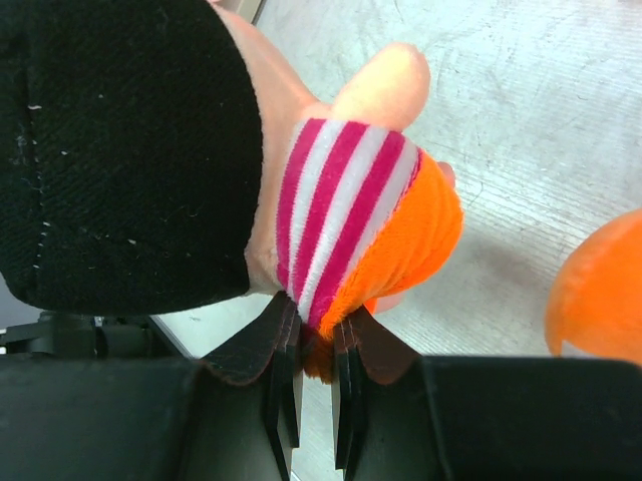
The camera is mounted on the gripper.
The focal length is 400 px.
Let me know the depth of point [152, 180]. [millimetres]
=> 106
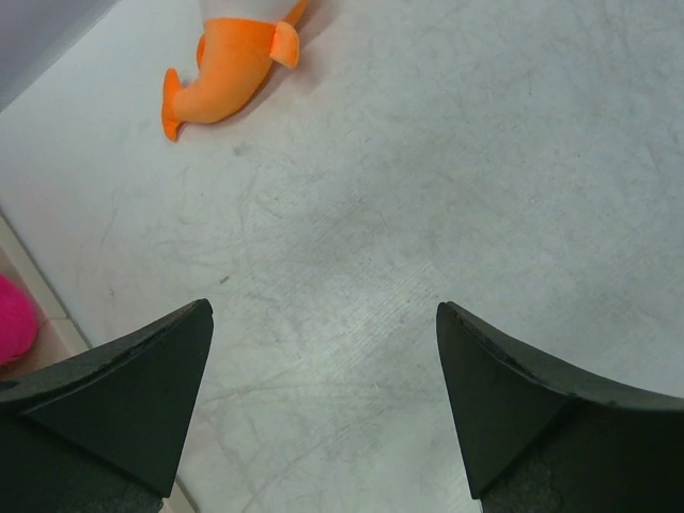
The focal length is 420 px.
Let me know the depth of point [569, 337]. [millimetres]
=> 325
